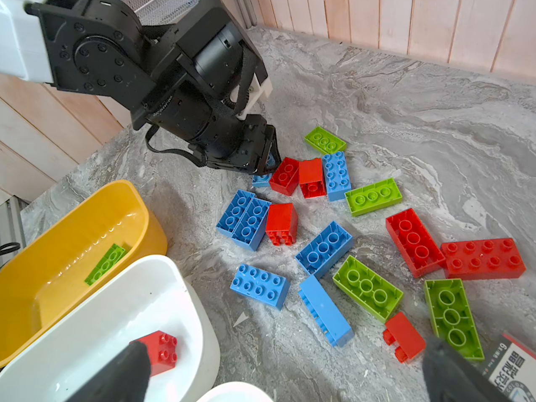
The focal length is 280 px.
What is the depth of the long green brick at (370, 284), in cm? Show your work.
Actual size ≈ 3.5 cm
Edges: (357, 302), (378, 275)
Size in the image = √((378 − 357)² + (302 − 275)²) = 34 px
Distance = focal length × actual size / size in the image = 280 × 3.5 / 34 = 28.8 cm
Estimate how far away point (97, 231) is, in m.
0.47
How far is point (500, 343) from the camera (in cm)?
23.7
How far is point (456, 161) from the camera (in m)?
0.36
